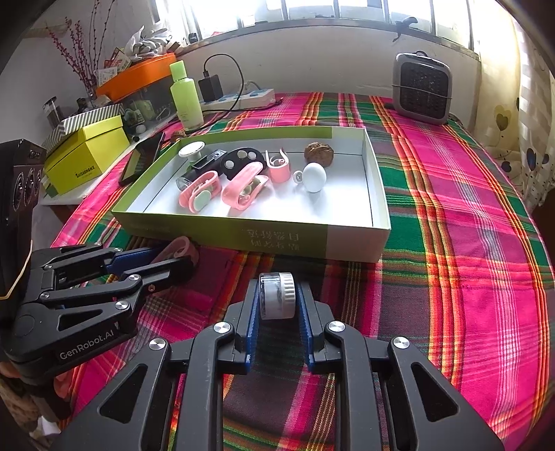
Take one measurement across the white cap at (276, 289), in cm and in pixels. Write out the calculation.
True size ~ 2.6 cm
Edges: (276, 272), (278, 319)
Size in the image = sqrt((278 - 276)**2 + (319 - 272)**2) = 47 px
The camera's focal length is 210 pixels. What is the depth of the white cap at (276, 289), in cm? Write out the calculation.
Depth = focal length * true size / size in the image = 210 * 2.6 / 47 = 11.6 cm
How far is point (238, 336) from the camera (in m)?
0.074
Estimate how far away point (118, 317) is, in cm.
7.4
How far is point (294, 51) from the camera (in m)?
0.431
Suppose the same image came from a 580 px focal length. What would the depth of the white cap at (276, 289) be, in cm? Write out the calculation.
Depth = focal length * true size / size in the image = 580 * 2.6 / 47 = 32.1 cm
